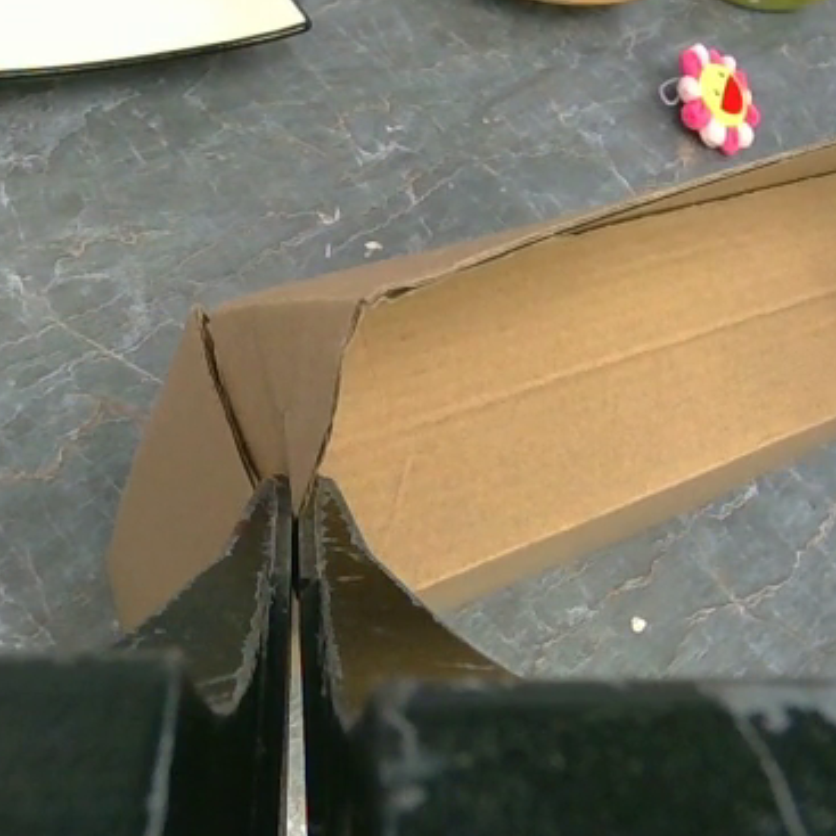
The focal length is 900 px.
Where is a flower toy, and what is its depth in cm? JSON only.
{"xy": [714, 92], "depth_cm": 51.9}
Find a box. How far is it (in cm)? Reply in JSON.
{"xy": [527, 397], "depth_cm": 18.8}
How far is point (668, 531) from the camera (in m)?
0.401
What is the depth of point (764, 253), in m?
0.223
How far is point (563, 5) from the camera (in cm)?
54.2
